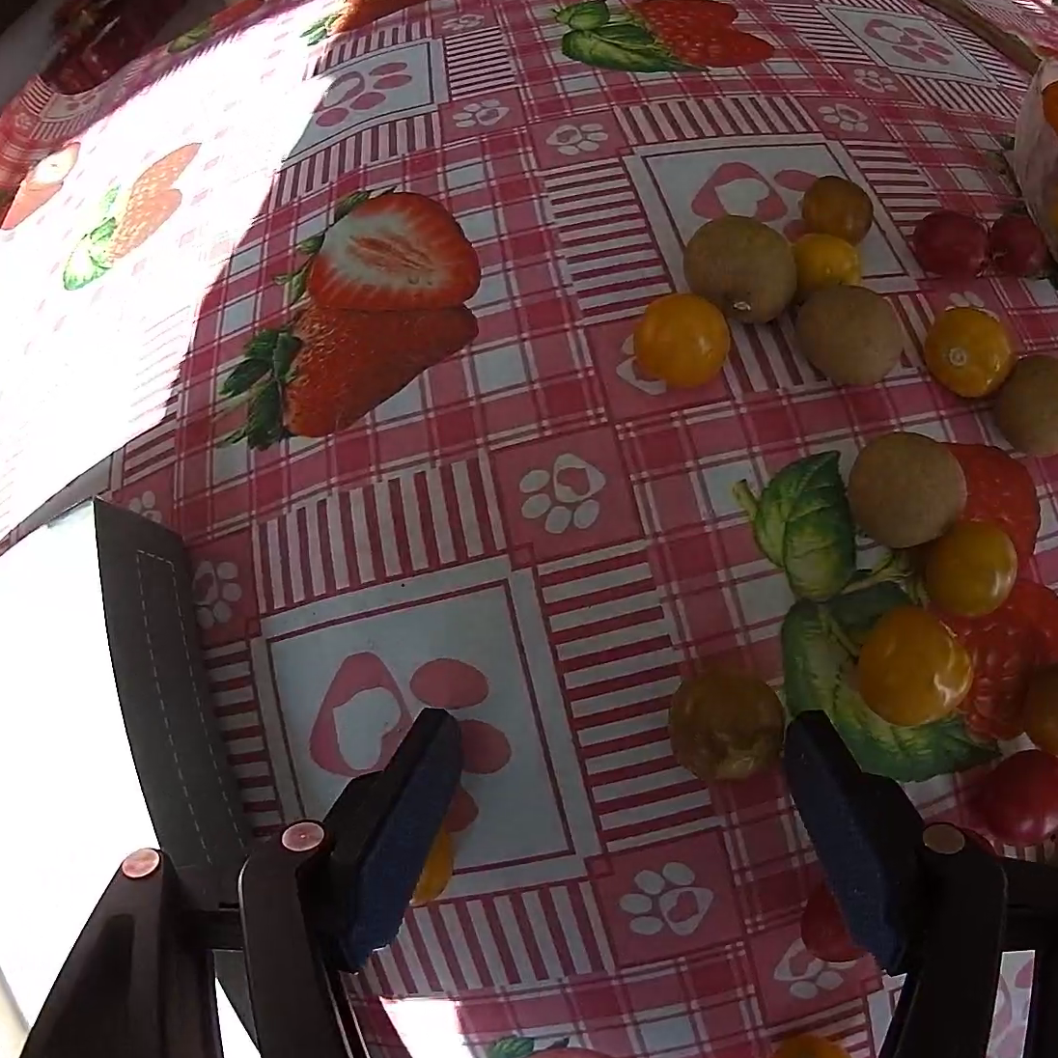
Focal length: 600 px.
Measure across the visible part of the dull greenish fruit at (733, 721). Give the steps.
Real span ≈ 2.3 cm
Opposite edges: (668, 721), (784, 721)
Apparent span = 784 - 668 = 116 px
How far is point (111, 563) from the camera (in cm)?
9.8
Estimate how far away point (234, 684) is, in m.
0.125
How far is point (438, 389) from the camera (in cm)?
13.9
